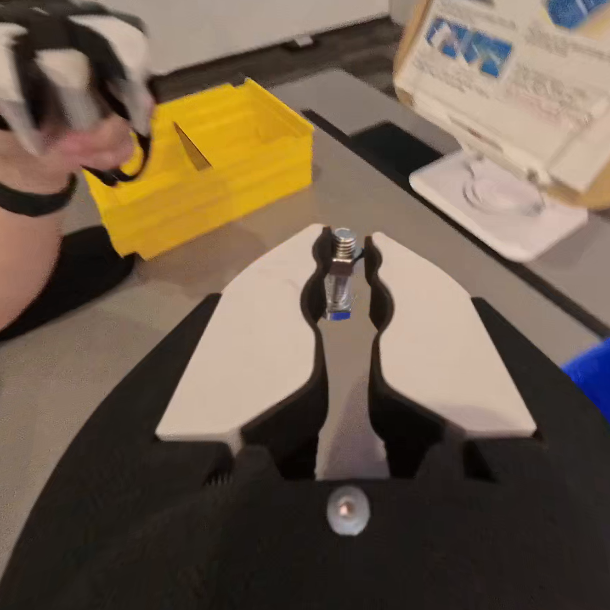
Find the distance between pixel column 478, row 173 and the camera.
roughly 528mm
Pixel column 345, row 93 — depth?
roughly 747mm
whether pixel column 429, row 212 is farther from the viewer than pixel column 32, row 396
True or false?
true
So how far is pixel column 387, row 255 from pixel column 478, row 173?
roughly 528mm
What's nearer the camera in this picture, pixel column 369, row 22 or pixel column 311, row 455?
pixel column 311, row 455
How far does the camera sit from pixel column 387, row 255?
roughly 108mm
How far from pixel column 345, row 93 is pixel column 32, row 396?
roughly 731mm
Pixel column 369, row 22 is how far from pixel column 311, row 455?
roughly 3812mm
